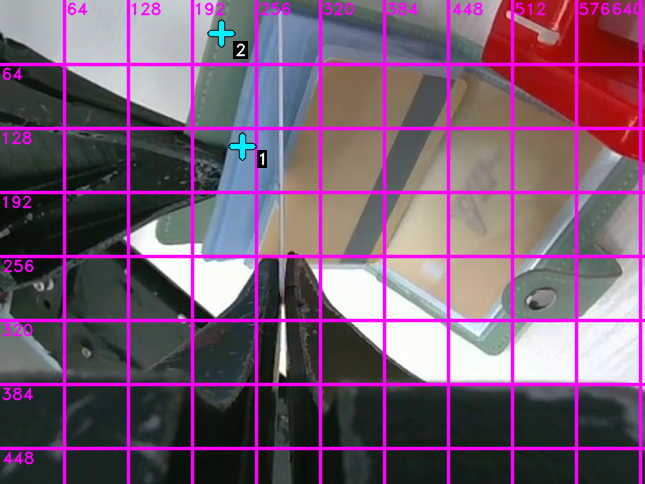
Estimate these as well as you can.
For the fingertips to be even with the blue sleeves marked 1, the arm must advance 4.6 centimeters.
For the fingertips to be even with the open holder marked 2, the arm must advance 6.4 centimeters.
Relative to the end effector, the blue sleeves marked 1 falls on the left.
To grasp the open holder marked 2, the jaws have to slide left.
